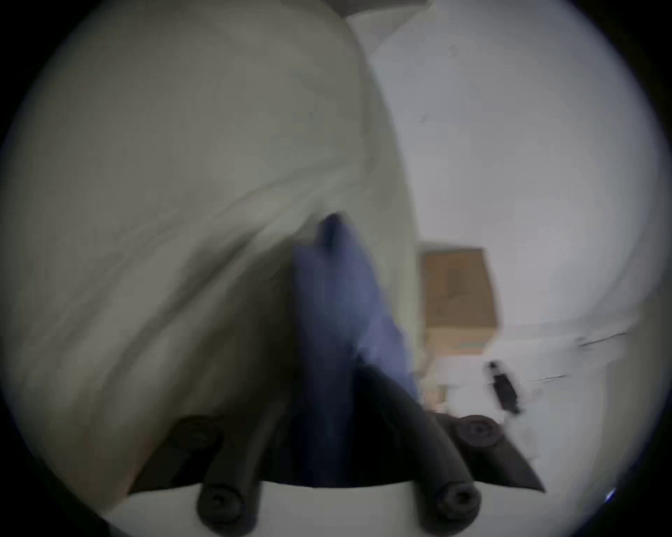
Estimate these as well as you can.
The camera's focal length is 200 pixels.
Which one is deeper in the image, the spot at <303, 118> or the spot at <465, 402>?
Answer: the spot at <465, 402>
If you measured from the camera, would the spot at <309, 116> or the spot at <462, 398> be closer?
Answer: the spot at <309, 116>
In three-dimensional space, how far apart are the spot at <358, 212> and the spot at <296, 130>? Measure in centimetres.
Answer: around 11.9 centimetres
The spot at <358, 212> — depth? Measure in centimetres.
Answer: around 21.6 centimetres
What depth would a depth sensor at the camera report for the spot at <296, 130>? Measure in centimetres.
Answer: around 11.4 centimetres
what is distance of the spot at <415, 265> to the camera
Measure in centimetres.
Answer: around 88.2 centimetres
